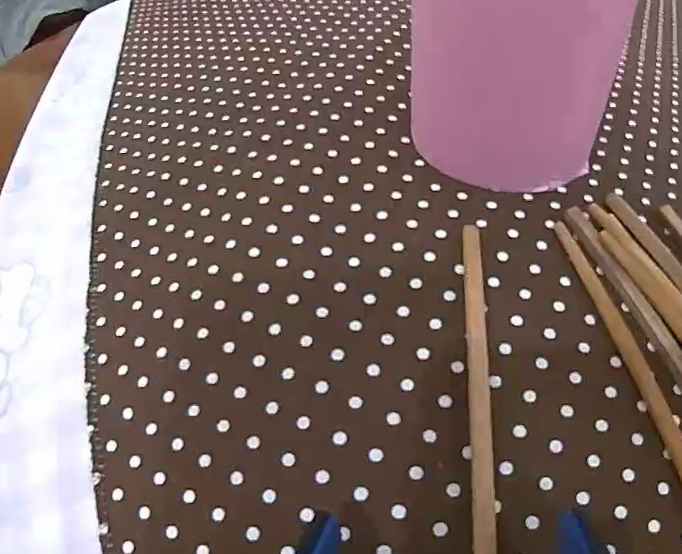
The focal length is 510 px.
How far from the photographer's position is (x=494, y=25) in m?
0.152

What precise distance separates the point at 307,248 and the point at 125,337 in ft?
0.248

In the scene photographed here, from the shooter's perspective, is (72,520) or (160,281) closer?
(72,520)

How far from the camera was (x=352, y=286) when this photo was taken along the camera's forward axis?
17.6 centimetres

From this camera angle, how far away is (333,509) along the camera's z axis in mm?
130

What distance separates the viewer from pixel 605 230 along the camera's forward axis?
0.178 m

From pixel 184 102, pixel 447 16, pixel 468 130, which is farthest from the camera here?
pixel 184 102

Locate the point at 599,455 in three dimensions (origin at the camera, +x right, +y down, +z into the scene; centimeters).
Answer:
(7.5, 5.1, 12.8)

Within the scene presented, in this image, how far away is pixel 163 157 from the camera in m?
0.243

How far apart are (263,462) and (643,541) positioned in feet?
0.377

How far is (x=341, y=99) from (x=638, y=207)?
0.497 ft

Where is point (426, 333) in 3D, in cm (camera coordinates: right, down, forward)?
(2.7, 1.8, 16.1)

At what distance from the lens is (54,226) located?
226 millimetres

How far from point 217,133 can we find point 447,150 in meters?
0.116

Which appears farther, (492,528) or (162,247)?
(162,247)

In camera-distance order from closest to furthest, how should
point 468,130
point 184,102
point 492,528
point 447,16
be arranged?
point 492,528 < point 447,16 < point 468,130 < point 184,102

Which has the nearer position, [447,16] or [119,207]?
[447,16]

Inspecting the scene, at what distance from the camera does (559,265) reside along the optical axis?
17.2 cm

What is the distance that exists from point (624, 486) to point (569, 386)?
0.118 ft

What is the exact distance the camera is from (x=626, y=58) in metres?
0.272

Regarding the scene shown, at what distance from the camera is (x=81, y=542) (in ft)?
0.434

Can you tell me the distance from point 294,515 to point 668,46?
14.97 inches

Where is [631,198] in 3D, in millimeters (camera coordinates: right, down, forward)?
(120, -39, 191)
